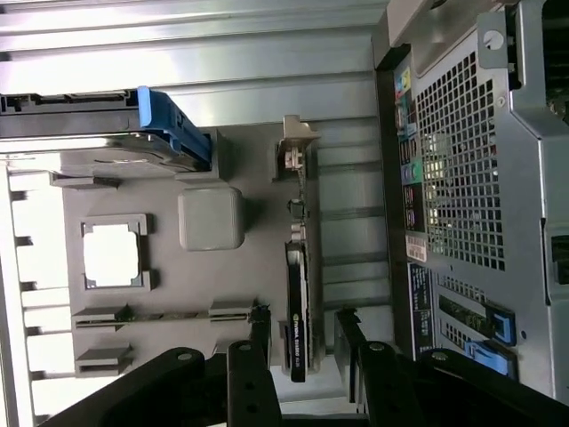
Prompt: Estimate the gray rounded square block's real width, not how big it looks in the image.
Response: 29 millimeters

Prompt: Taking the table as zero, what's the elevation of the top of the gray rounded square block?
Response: 142 millimeters

